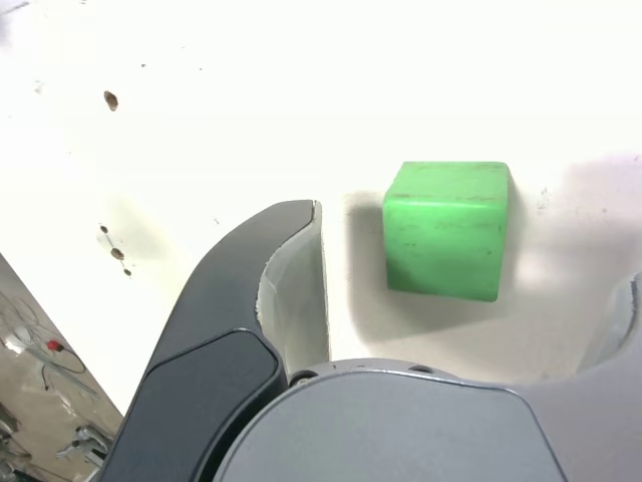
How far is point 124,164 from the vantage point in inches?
9.02

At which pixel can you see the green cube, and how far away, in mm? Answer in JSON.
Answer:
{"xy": [446, 230], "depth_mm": 128}

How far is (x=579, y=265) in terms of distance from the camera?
0.526ft

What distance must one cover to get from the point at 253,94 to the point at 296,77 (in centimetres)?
2.3

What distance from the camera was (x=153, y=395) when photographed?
0.215ft

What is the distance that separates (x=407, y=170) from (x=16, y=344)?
310.0 centimetres

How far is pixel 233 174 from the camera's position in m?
0.203

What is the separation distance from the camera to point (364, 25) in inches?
5.64

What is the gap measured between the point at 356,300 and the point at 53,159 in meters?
0.214

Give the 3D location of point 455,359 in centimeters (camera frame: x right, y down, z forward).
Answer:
(7.5, 6.4, 21.3)

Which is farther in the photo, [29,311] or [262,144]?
[29,311]

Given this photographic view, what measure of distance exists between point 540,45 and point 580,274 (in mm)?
93

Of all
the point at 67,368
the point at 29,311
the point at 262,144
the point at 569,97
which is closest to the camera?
the point at 569,97

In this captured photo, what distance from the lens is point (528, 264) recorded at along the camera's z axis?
0.552 ft

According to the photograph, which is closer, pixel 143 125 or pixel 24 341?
pixel 143 125

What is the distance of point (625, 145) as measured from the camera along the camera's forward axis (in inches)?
5.22

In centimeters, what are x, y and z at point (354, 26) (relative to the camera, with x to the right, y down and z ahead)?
(1.3, -8.0, 14.5)

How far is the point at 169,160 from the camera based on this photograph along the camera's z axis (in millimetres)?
215
